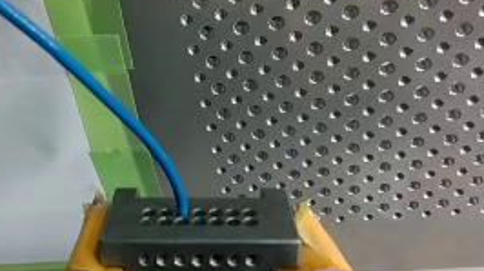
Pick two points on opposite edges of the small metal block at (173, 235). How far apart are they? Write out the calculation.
Real size ~ 4.0 cm
Edges: (102, 235), (297, 235)
Apparent size = 297 - 102 = 195 px
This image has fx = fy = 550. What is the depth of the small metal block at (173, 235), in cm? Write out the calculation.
Distance = focal length * real size / apparent size = 550 * 4.0 / 195 = 11.3 cm
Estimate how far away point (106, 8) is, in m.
0.315
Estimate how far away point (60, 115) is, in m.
0.374
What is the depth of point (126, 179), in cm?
40.7
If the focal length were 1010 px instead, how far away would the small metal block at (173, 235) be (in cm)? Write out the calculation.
Distance = focal length * real size / apparent size = 1010 * 4.0 / 195 = 20.7 cm
